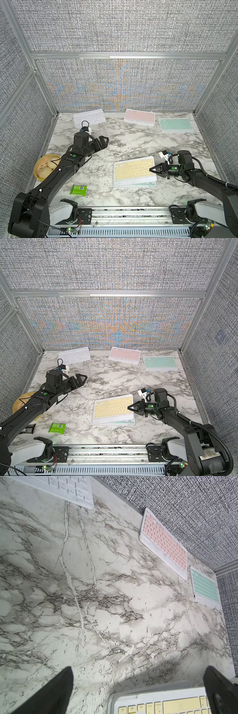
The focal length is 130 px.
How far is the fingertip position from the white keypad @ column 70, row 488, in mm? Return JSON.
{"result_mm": 356}
